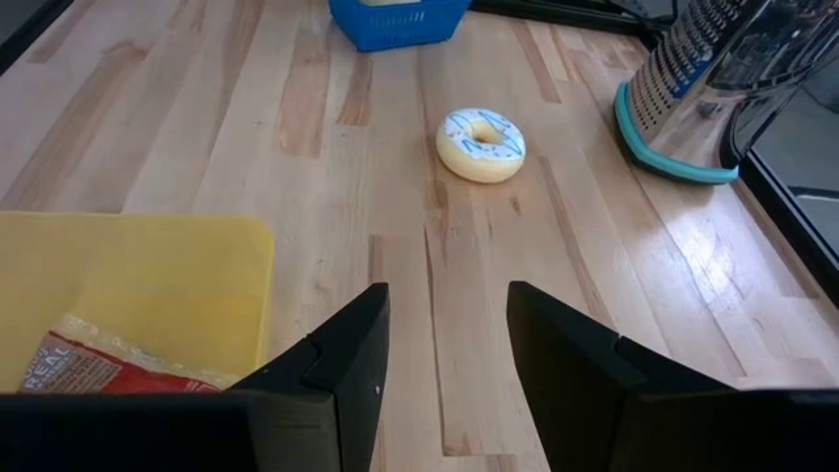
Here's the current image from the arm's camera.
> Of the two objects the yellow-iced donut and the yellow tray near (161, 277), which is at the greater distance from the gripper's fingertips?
the yellow-iced donut
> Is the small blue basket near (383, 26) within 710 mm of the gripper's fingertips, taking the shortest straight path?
yes
